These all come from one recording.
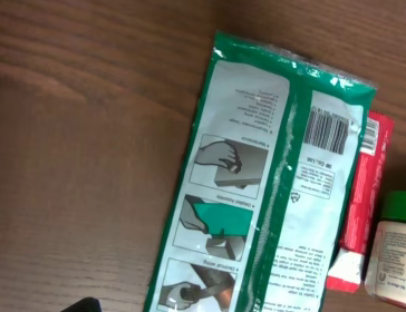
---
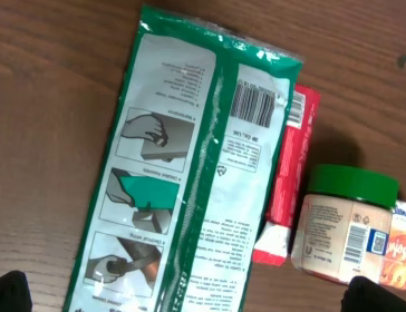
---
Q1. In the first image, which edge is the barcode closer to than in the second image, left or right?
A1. right

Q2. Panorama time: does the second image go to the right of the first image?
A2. yes

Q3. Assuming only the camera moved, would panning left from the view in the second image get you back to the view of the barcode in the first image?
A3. yes

